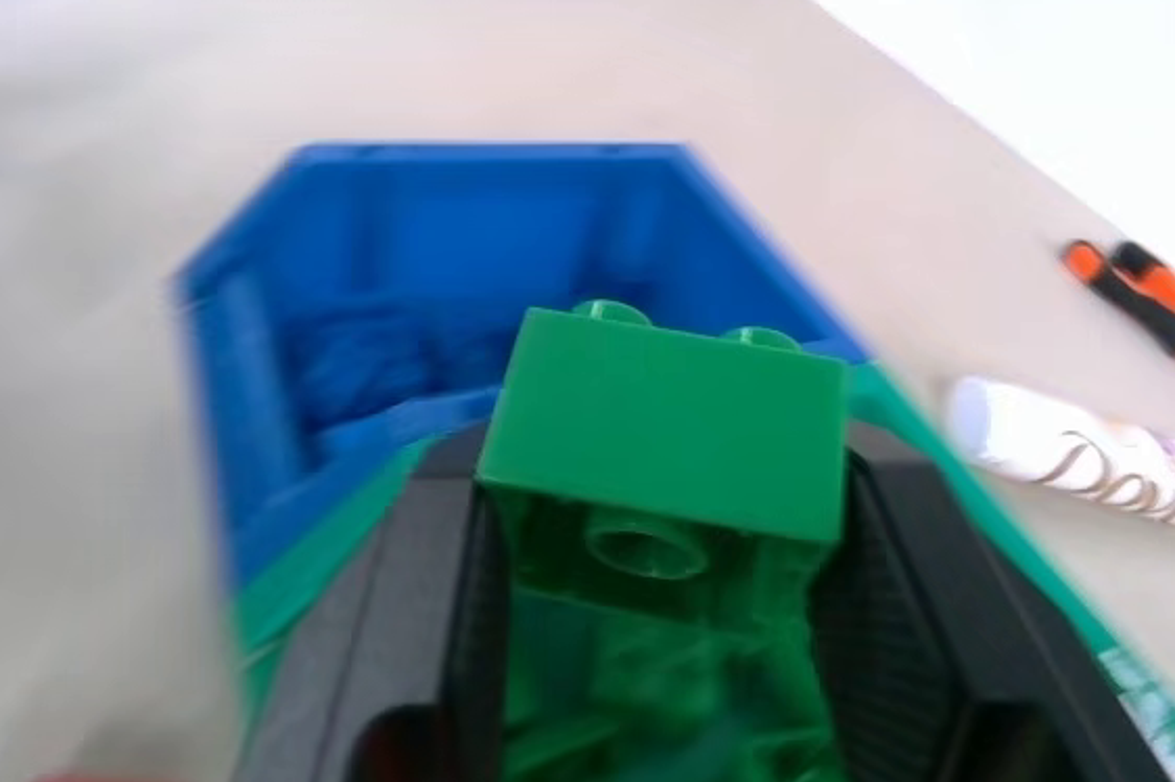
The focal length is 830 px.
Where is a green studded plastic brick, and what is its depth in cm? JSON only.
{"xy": [661, 423], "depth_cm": 7.6}
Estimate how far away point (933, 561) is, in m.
0.07
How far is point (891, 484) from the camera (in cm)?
7.3
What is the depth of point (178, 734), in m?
0.19
